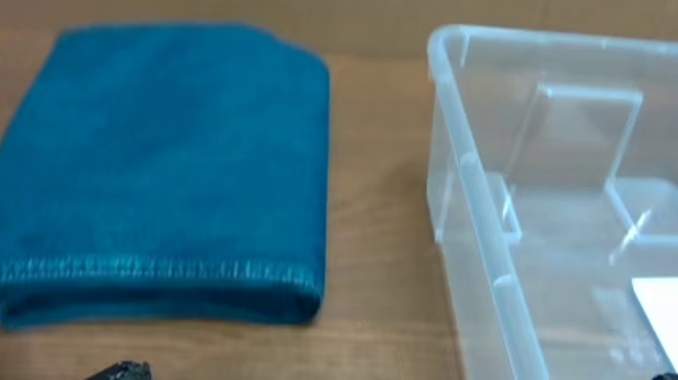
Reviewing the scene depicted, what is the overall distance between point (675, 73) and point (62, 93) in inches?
18.88

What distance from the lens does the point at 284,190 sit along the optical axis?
0.357m

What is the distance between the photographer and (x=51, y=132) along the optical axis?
1.273 ft

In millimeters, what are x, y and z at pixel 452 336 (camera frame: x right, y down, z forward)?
(76, 97, 335)

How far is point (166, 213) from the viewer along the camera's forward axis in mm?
331

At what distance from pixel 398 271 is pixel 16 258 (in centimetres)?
23.4

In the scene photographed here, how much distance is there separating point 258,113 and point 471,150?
0.654 feet

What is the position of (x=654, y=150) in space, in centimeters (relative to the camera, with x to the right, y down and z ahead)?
(28.0, -3.6, 42.8)

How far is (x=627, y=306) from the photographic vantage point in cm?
35.3

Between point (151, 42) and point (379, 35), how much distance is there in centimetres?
25.2

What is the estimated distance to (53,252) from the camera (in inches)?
12.38

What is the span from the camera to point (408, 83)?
22.65 inches

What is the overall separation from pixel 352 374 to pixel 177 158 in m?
0.187

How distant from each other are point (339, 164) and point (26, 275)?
0.805 feet

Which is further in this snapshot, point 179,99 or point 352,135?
point 352,135

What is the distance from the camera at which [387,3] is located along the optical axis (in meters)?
0.581

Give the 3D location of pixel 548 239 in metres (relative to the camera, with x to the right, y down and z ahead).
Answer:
(0.169, 0.040, 0.400)

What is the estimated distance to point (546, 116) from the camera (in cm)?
40.3

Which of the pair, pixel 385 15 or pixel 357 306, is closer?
pixel 357 306

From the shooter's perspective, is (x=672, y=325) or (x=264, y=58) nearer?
(x=672, y=325)

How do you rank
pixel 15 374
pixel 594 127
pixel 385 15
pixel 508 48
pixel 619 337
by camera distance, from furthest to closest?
pixel 385 15 > pixel 594 127 > pixel 508 48 > pixel 619 337 > pixel 15 374

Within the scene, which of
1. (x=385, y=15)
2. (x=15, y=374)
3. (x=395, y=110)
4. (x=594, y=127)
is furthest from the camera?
(x=385, y=15)

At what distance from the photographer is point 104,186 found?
34.5 centimetres
